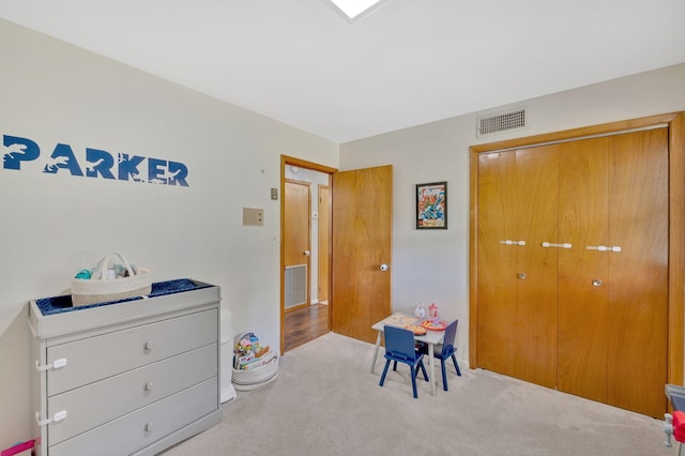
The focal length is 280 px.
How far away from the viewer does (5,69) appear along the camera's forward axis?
1.49 m

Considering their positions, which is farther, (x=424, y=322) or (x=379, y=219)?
(x=379, y=219)

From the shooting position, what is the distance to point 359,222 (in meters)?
3.37

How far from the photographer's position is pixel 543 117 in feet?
7.55

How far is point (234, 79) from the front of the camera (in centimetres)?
208

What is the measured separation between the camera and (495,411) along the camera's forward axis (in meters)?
2.04

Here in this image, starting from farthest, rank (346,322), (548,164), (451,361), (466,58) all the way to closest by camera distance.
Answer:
(346,322)
(451,361)
(548,164)
(466,58)

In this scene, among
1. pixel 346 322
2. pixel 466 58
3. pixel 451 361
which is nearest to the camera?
pixel 466 58

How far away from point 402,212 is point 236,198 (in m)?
1.70

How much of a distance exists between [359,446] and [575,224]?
224 centimetres

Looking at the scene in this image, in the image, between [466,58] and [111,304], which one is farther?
[466,58]

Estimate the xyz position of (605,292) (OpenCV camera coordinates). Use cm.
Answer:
(195, 48, 210)

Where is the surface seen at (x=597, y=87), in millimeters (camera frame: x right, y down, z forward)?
(1884, -1039, 2094)

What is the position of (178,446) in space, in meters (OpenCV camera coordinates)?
(-0.99, 1.31, 1.70)

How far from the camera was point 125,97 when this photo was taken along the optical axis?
1885mm

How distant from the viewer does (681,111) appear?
1.86 m

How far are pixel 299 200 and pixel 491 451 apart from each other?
12.2 feet

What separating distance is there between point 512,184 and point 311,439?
249 cm

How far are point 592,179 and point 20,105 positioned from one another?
3690 mm

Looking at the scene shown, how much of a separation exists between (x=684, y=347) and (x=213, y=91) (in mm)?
3772

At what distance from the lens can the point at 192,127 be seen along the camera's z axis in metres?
2.22

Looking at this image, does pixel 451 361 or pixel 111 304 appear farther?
pixel 451 361

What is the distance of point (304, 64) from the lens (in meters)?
1.87
